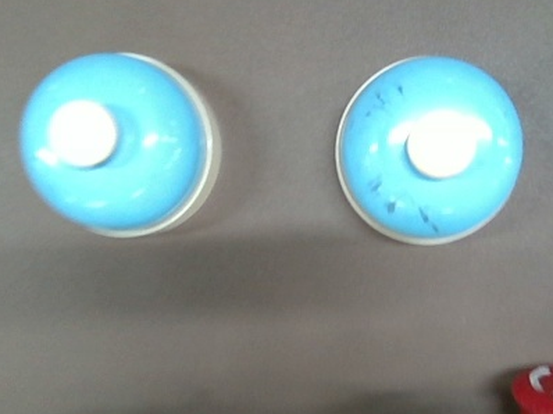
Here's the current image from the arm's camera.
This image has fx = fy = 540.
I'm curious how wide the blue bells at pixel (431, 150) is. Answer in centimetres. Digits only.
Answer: 5.8
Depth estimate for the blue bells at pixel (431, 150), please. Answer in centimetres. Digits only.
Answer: 15.8
